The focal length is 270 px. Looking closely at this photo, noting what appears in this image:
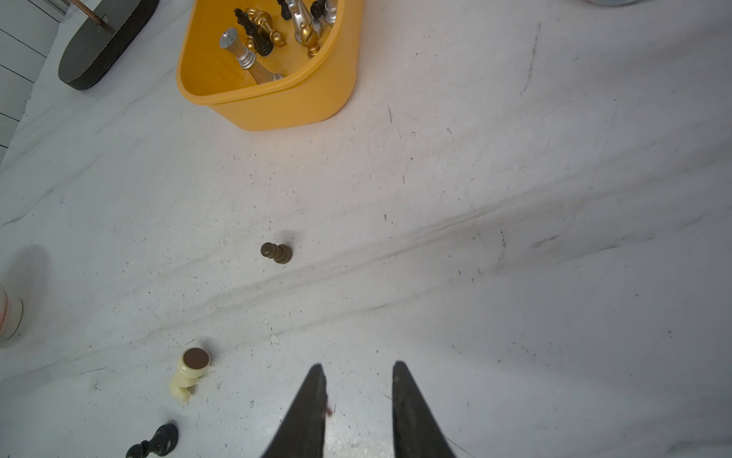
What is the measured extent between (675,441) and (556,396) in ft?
0.162

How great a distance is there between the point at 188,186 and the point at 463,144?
0.285 metres

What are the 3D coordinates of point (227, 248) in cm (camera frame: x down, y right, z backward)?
(1.8, -13.3, -25.3)

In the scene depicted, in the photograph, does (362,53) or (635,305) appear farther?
(362,53)

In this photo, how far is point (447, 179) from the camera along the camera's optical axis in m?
0.206

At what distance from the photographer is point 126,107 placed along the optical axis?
0.369 m

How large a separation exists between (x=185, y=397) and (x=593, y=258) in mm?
313

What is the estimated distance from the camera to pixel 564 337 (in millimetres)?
163

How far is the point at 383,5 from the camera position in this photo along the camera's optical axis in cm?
26.8

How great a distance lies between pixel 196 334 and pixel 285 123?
0.197m

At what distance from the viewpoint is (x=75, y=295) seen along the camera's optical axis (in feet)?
0.998

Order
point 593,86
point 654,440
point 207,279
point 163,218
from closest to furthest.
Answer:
1. point 654,440
2. point 593,86
3. point 207,279
4. point 163,218

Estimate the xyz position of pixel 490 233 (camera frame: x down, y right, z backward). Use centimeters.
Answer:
(0.3, 8.5, -18.8)

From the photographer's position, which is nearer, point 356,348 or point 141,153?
point 356,348

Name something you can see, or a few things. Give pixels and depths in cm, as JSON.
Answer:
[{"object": "worktop", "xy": [523, 193], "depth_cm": 18.8}, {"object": "brown pawn", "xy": [277, 252], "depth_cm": 21.5}]

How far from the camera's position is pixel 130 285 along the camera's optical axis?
0.281 meters

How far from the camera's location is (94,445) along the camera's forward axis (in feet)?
0.803

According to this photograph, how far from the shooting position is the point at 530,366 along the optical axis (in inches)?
6.47
